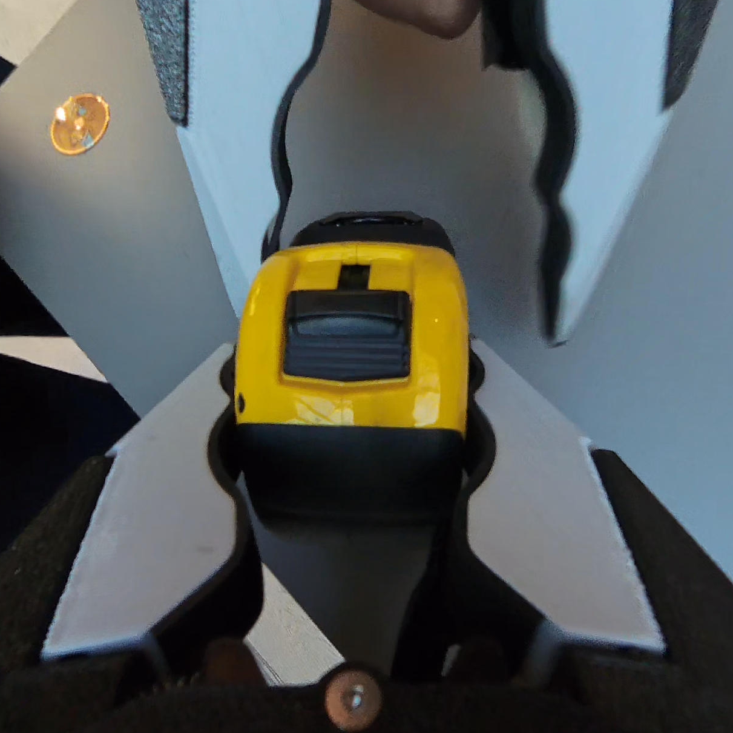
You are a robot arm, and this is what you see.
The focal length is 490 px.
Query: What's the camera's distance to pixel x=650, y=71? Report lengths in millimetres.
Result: 104 mm.
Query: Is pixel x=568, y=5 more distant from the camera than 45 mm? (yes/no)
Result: Yes.
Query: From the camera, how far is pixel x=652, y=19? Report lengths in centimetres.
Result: 9.9 cm.
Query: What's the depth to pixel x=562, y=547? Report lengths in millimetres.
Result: 72 mm.
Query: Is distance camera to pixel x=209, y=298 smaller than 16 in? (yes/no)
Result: Yes.
